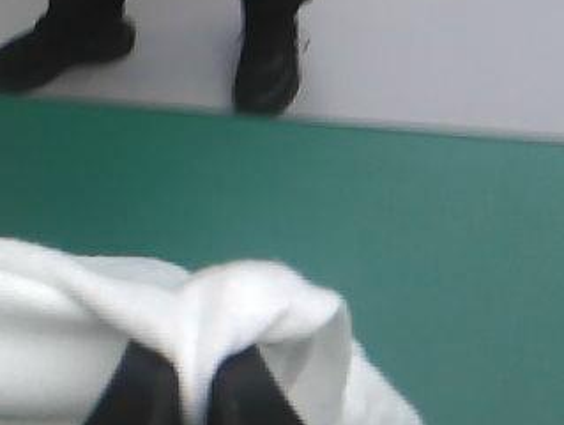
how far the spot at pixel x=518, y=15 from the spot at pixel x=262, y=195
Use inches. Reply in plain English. The segment joining the spot at pixel x=518, y=15 and the spot at pixel x=262, y=195 has a length of 47.4 in.
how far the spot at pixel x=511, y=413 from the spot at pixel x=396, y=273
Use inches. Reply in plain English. The segment joining the spot at pixel x=511, y=413 and the spot at pixel x=396, y=273 has a length of 3.4 in.
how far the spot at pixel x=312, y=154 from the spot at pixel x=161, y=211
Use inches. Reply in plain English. The segment joining the spot at pixel x=312, y=154 and the spot at pixel x=161, y=211 has a length of 3.6 in.
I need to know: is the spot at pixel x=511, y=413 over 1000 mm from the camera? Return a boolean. False
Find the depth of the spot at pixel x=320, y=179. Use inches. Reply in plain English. The spot at pixel x=320, y=179 is at a depth of 19.4 in.
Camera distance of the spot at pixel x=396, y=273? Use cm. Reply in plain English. The spot at pixel x=396, y=273 appears at a camera distance of 45.8 cm.
